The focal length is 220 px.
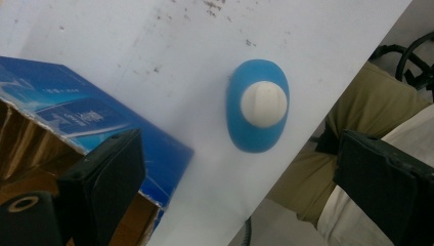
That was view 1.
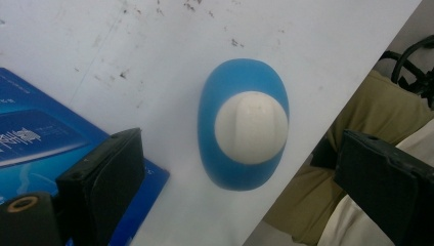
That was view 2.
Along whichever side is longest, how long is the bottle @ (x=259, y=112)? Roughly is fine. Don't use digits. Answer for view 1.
Eight centimetres.
